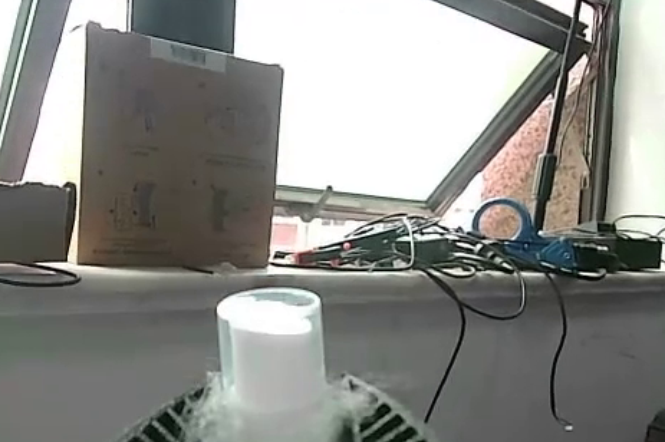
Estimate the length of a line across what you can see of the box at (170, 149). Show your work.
Physical size ≈ 19.6 cm
Edge pixels: (66, 142), (276, 157)
Size in the image = √((276 − 66)² + (157 − 142)²) = 211 px
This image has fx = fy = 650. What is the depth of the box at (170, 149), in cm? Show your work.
Distance = focal length × physical size / size in the image = 650 × 19.6 / 211 = 60.4 cm
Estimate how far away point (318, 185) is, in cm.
132.7
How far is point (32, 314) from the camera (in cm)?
46.1
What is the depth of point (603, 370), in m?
1.001
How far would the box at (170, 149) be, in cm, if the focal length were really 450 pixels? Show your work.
Distance = focal length × physical size / size in the image = 450 × 19.6 / 211 = 41.8 cm
